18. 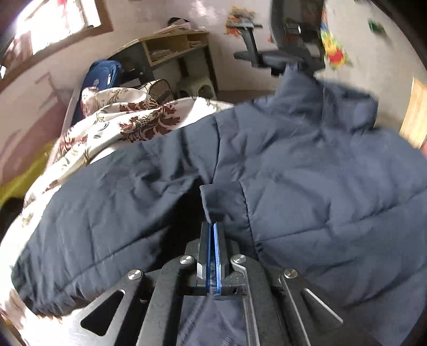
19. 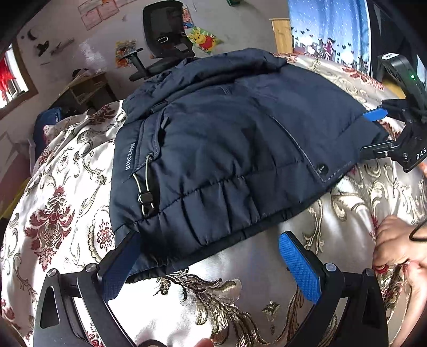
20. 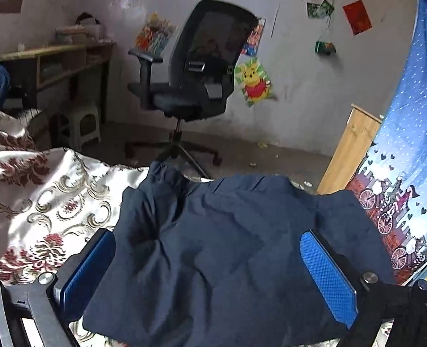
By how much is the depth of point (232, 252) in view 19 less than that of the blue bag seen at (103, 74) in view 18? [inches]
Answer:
13.2
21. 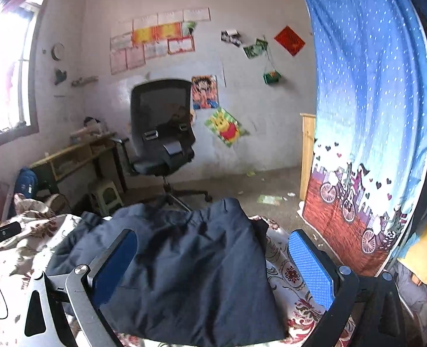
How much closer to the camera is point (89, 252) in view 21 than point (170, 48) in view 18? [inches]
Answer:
15.8
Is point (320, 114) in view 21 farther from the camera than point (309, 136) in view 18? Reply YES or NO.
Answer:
YES
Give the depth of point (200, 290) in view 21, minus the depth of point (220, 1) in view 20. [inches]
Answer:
-18.9
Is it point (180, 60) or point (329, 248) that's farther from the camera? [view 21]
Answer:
point (180, 60)
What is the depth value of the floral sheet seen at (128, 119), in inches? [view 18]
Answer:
11.7
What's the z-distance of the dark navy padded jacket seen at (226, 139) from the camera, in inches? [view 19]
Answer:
5.3
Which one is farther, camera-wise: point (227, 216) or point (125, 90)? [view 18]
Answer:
point (125, 90)
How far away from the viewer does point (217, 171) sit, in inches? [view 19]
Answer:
4.8
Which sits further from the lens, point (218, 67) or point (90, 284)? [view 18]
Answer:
point (218, 67)
